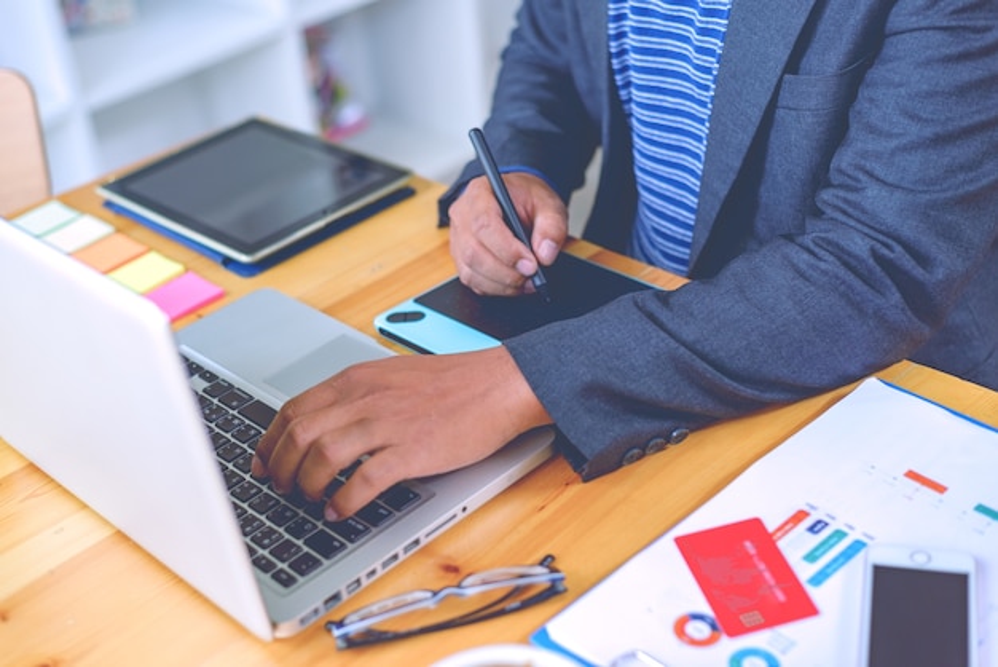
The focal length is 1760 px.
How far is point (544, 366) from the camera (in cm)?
122.0
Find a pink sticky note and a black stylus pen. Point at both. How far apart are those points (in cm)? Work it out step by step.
Pink sticky note: at (184, 296), depth ≈ 144.9 cm
Black stylus pen: at (506, 205), depth ≈ 143.2 cm
Gap across the image ≈ 27.5 cm
Depth gap = 144.9 - 143.2 = 1.7 cm
Straight-line distance = sqrt(gap across the image^2 + depth gap^2) = sqrt(27.5^2 + 1.7^2) = 27.6 cm
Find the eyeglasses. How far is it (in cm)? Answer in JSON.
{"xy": [450, 603], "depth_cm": 111.2}
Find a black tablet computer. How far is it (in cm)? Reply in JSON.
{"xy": [254, 189], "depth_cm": 158.4}
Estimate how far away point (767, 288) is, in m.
1.256
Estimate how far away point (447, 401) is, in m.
1.202
